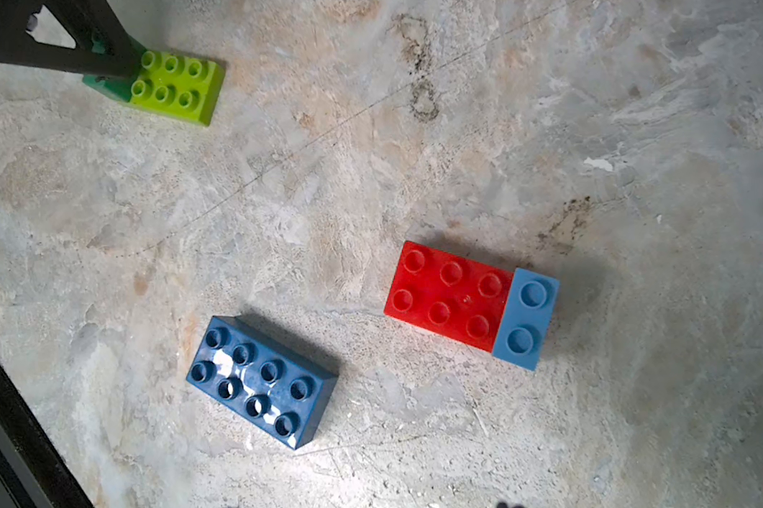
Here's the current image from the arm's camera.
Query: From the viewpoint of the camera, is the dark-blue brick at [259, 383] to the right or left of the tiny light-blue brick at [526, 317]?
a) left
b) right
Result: a
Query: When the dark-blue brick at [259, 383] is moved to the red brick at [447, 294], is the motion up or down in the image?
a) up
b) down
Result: a
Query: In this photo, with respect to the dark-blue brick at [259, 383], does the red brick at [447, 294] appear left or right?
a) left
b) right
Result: b
